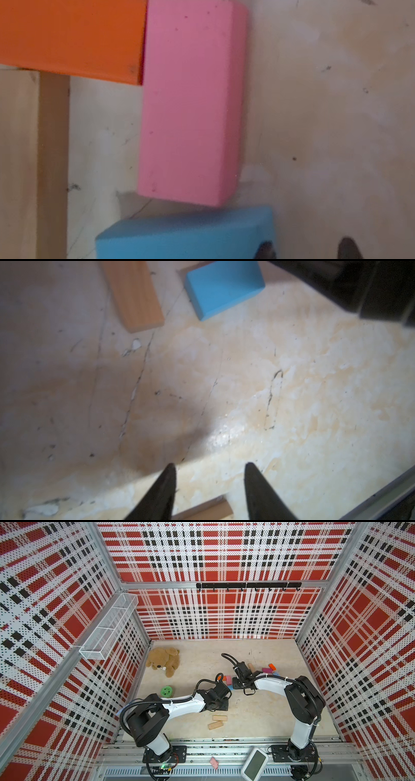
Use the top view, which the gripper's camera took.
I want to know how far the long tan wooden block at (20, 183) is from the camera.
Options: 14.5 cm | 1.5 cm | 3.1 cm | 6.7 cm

14.5 cm

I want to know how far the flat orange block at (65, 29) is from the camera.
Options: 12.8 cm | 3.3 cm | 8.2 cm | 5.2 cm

12.8 cm

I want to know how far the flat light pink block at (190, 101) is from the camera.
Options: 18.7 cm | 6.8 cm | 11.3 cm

11.3 cm

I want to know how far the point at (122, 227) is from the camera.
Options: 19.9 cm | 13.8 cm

13.8 cm

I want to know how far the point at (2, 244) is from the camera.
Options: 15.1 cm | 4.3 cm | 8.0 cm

15.1 cm

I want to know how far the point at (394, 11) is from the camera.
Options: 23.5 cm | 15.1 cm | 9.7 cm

9.7 cm

